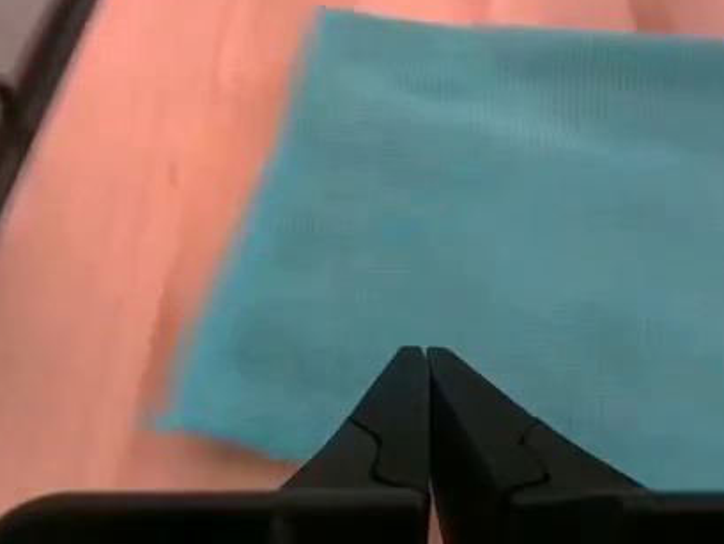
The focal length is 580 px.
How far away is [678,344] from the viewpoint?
132 millimetres

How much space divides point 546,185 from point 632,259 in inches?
1.23

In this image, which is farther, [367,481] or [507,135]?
[507,135]

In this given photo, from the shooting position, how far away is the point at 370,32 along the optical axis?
202 millimetres

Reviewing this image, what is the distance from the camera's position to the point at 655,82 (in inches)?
6.83

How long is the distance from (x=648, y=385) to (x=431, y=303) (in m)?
0.05

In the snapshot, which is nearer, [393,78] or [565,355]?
[565,355]

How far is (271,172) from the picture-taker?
0.568 ft

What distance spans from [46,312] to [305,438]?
0.265ft

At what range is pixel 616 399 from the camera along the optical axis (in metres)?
0.13

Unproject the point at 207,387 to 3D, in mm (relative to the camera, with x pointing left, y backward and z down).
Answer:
(37, -140, 28)

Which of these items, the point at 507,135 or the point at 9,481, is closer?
the point at 9,481

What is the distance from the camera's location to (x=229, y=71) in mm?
201

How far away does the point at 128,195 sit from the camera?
175 millimetres

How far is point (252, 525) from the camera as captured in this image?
3.6 cm

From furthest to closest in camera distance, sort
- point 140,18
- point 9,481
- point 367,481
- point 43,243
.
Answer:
point 140,18, point 43,243, point 9,481, point 367,481

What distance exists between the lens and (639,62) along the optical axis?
178 mm

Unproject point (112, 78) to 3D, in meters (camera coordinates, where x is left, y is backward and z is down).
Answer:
(0.088, -0.206, -0.068)

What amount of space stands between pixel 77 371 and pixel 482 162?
0.401ft

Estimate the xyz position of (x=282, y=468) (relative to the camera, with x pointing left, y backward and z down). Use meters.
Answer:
(0.018, -0.129, 0.044)

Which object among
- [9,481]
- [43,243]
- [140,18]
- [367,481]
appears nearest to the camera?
[367,481]

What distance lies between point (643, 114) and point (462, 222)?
0.222 feet
